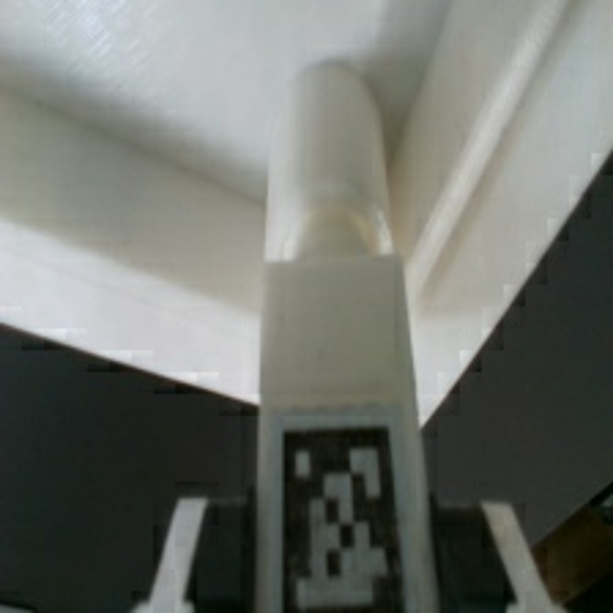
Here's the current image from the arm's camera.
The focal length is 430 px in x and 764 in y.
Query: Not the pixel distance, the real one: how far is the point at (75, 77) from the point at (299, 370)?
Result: ~8.3cm
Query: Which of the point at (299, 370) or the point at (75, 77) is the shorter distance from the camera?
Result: The point at (299, 370)
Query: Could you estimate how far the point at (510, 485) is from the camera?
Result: ~23.4cm
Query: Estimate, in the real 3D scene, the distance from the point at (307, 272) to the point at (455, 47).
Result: ~5.3cm
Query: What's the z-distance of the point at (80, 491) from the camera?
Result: ~23.7cm
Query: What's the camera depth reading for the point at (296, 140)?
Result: ~10.9cm
